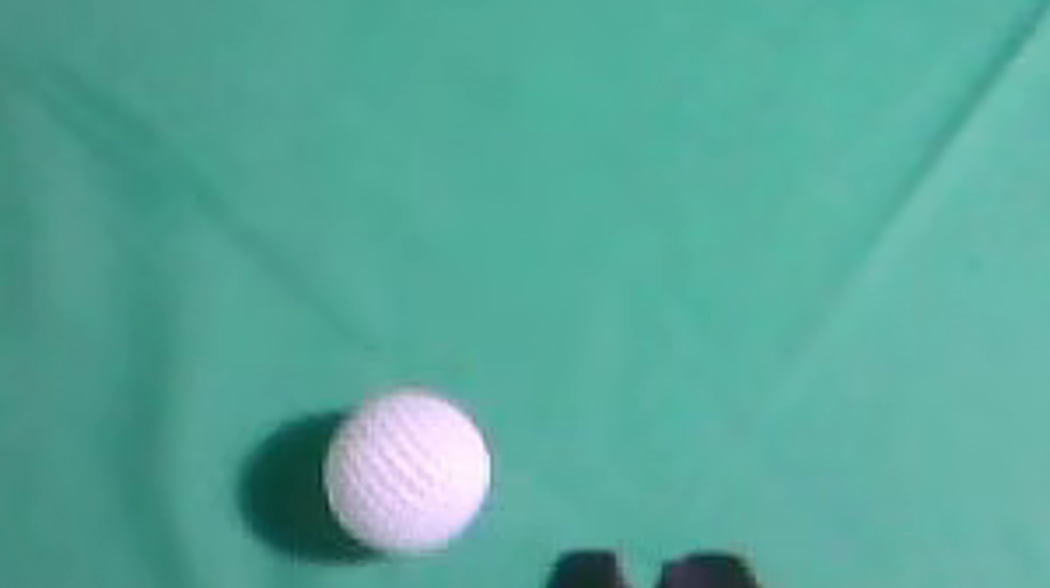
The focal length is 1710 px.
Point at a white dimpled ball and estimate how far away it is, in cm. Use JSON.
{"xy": [407, 460], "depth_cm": 42.0}
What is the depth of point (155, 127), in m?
0.49
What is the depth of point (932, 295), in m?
0.48
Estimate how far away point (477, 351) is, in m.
0.47
